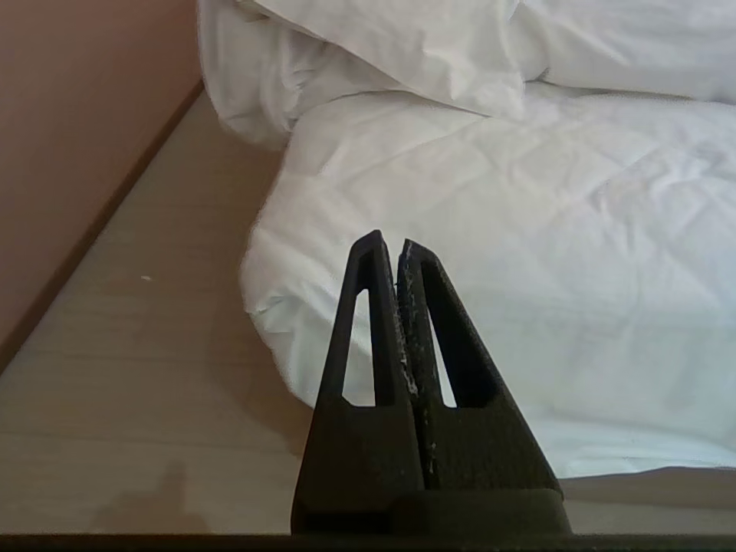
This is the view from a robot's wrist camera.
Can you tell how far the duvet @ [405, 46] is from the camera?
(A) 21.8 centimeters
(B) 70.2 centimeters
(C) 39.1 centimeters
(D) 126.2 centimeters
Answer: B
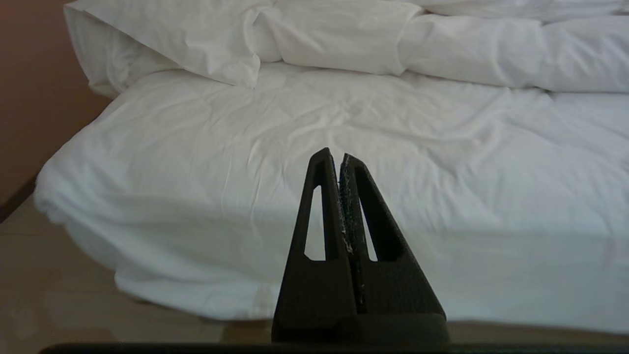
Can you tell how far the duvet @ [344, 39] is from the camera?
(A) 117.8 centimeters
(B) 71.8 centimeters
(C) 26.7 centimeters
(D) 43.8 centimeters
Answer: B
